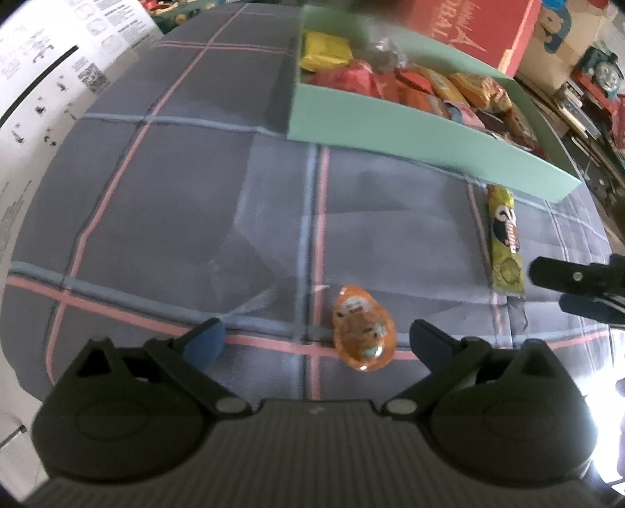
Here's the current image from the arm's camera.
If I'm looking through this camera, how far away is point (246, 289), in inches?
6.7 inches.
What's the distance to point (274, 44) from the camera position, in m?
0.319 metres.
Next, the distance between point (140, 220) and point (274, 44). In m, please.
0.304 metres.
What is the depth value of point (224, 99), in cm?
24.6 centimetres.
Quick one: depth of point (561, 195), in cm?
28.7 centimetres.
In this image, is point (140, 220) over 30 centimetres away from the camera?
Nope.
